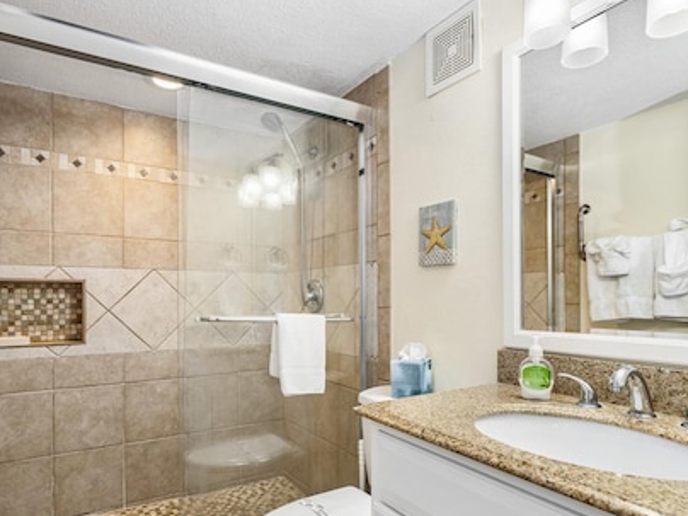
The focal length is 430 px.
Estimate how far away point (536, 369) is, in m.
1.104
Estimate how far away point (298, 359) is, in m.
1.699
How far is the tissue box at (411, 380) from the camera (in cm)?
150.7
